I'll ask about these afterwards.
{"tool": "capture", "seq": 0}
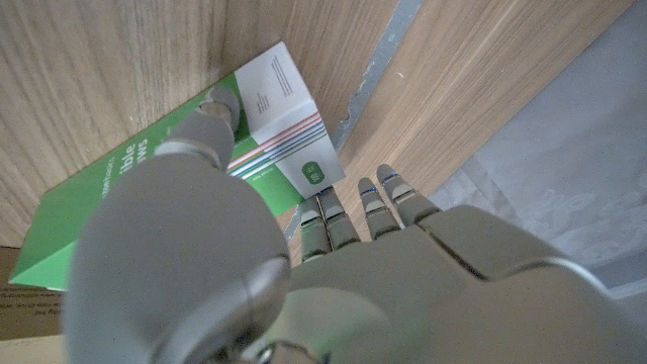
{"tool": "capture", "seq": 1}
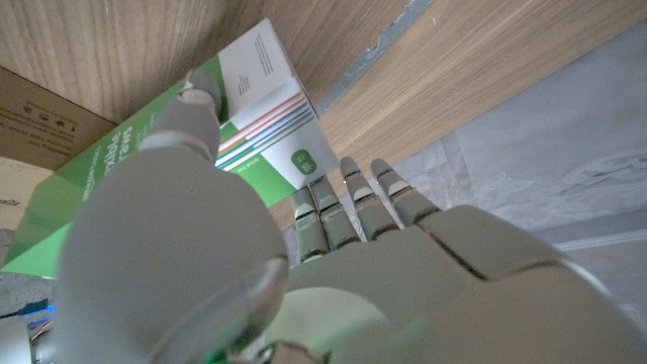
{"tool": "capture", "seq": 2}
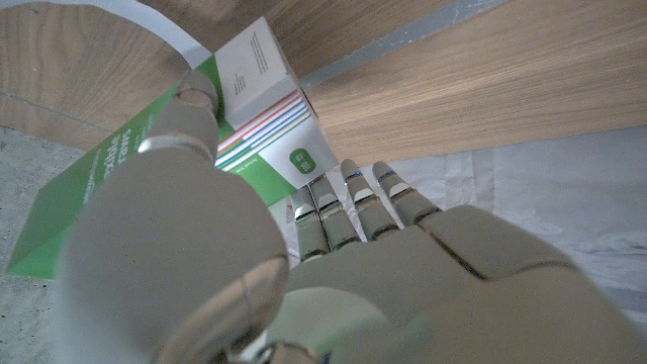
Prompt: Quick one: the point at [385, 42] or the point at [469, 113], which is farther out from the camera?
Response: the point at [469, 113]

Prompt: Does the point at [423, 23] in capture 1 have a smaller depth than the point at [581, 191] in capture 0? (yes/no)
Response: yes

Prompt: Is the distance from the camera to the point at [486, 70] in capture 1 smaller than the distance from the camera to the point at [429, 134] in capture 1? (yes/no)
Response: yes

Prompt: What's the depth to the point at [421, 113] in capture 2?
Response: 30.2 cm

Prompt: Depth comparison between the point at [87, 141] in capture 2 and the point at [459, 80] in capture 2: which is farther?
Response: the point at [87, 141] in capture 2

